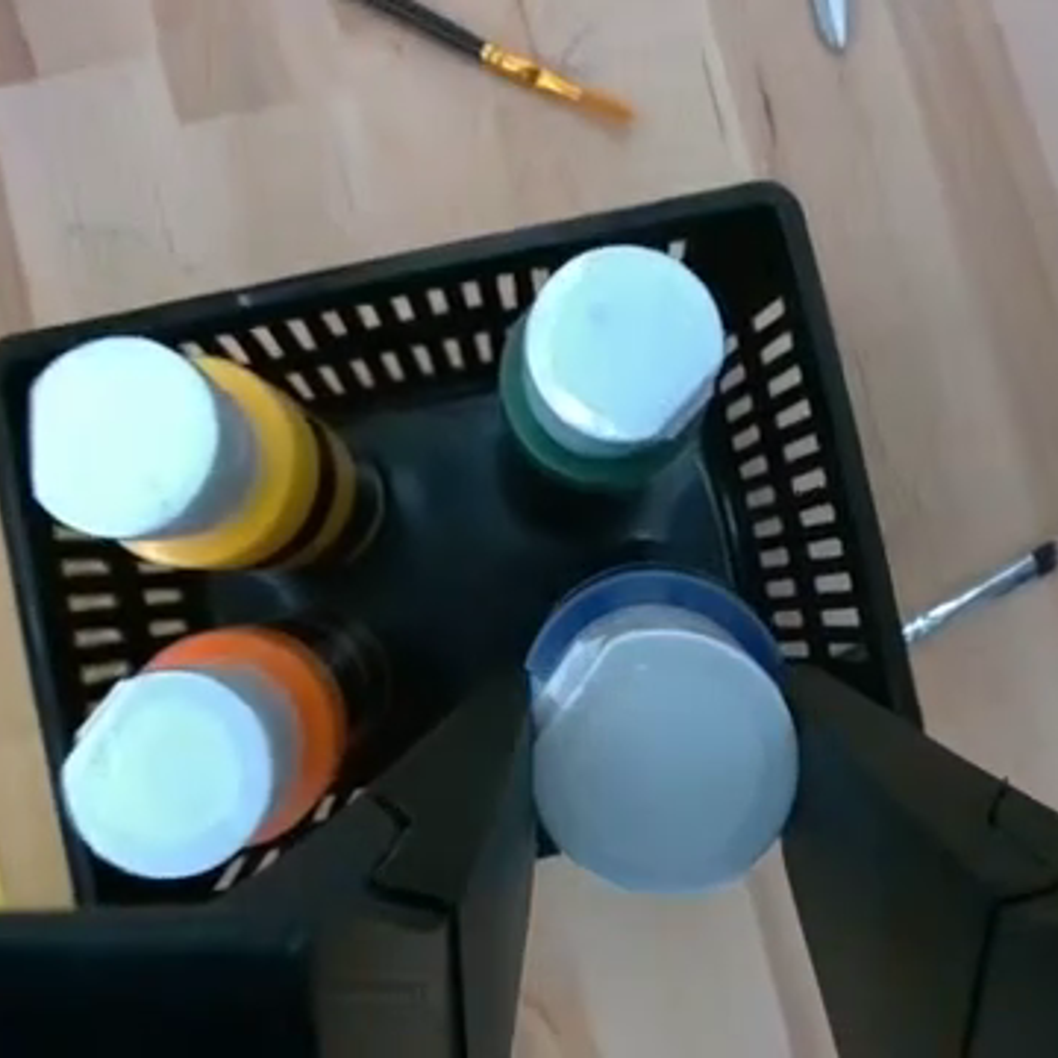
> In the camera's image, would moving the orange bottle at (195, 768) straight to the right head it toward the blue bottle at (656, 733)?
Yes
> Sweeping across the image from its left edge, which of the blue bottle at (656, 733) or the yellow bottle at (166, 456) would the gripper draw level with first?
The yellow bottle
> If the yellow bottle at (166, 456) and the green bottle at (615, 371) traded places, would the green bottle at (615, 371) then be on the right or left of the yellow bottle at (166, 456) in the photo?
Left
